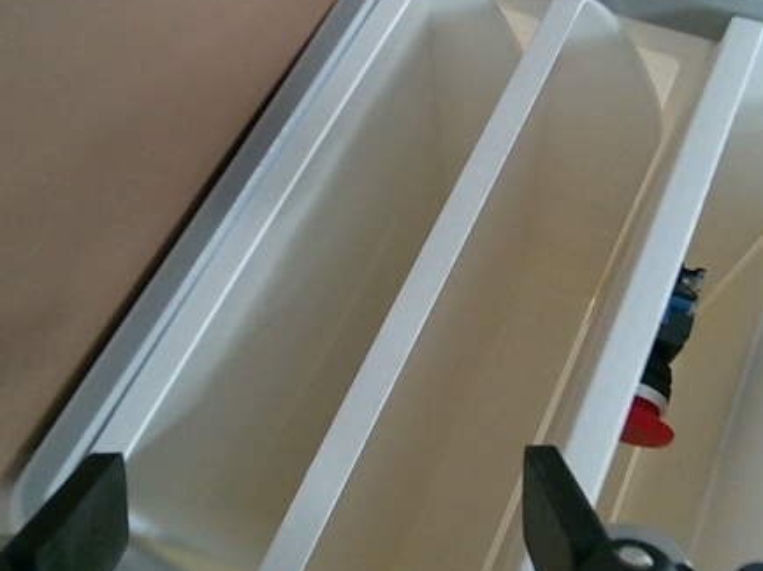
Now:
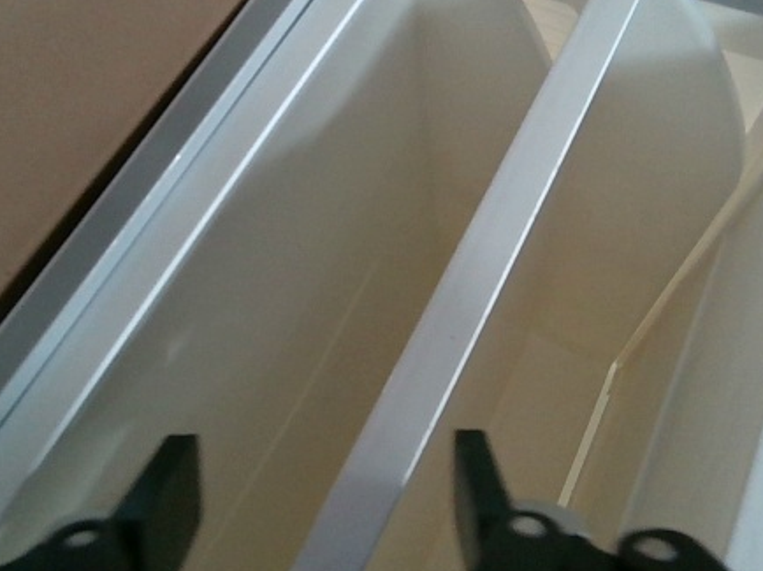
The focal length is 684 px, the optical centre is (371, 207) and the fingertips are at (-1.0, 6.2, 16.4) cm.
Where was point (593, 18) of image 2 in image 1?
[544, 33]
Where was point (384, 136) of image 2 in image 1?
[406, 112]
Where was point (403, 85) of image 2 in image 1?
[419, 76]
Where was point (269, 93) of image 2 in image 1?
[330, 101]
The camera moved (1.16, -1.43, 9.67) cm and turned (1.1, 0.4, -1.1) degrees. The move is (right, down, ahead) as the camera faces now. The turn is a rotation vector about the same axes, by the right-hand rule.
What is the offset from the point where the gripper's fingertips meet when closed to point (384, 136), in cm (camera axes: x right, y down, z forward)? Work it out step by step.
In image 1: (406, 112)
Lens distortion: small
With the camera's turn undone = (406, 112) rotated by (-1.1, -0.4, 1.1) degrees = (403, 126)
Shift in x = 403 - 384 = 19 px
Pixels from centre = 403 - 371 = 32 px
Depth = (focal length * move right - pixels from centre * move ahead) / shift = (684 * 1.16 - 32 * 9.67) / 19 = (793.44 - 309.44) / 19 = 484 / 19 = 25.5 cm
Right of the camera = (x - centre x) * depth / focal length = (384 - 371) * 25.5 / 684 = 0.5 cm
Down from the camera = (y - centre y) * depth / focal length = (136 - 207) * 25.5 / 684 = -2.6 cm
Offset = (right, down, depth) - fingertips = (0.5, -2.6, 25.5) - (-1.0, 6.2, 16.4) = (1.5, -8.8, 9.1) cm
Between the fingers? no
